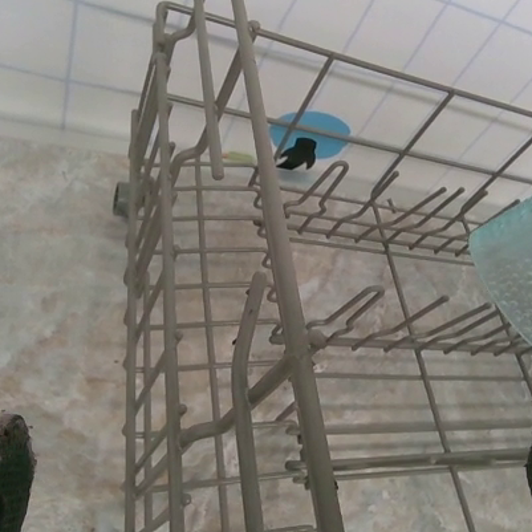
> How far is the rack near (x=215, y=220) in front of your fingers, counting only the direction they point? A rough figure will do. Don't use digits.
Thirty-four centimetres.
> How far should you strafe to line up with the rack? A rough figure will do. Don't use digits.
Left: five centimetres.
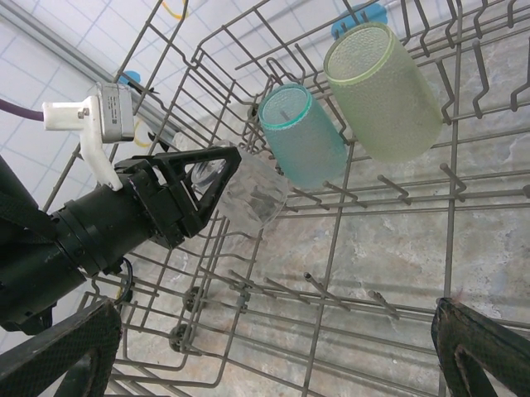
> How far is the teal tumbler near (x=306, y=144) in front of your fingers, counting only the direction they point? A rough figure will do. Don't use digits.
Twenty-three centimetres.
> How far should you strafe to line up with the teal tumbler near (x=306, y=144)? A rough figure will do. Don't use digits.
Right: three centimetres.
